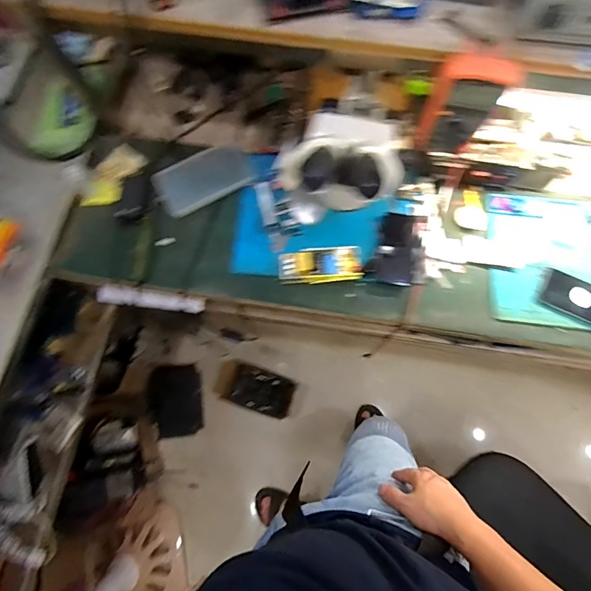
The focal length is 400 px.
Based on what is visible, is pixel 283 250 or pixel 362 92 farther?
pixel 283 250

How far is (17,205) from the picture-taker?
708mm

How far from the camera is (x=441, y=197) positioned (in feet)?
2.435

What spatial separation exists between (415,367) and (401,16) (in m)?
1.083

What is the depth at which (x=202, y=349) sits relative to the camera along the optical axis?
1400 mm

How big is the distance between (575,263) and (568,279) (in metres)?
0.036

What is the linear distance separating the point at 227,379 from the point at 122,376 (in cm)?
32.6

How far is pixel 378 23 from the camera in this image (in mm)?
498

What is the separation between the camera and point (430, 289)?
2.266ft

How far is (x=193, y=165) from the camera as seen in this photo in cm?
81.6

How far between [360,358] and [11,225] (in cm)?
97.5

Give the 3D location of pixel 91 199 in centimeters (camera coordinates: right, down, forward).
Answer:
(-39.0, -18.8, 78.7)

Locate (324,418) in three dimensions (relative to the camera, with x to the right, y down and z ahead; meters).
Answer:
(0.099, 0.396, 1.338)

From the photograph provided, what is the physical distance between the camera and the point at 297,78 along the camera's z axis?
32.93 inches

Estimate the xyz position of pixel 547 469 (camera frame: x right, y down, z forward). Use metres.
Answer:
(0.850, 0.580, 1.346)

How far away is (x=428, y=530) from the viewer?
48.8 centimetres

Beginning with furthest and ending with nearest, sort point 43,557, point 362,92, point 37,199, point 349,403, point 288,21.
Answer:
1. point 349,403
2. point 43,557
3. point 37,199
4. point 362,92
5. point 288,21

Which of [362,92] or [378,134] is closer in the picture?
[378,134]

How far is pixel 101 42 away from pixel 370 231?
0.663 meters

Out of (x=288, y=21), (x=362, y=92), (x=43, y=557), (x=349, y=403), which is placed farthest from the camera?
(x=349, y=403)

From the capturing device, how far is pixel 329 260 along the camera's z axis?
2.316 ft

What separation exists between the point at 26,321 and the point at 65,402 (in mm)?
264

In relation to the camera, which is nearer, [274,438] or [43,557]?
[43,557]
